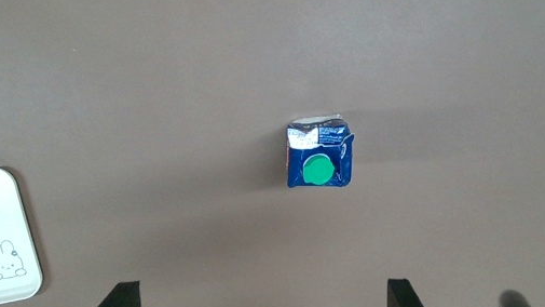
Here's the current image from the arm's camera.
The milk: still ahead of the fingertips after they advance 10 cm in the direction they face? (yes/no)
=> yes
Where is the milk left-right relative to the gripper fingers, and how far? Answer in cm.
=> 4.2 cm to the right
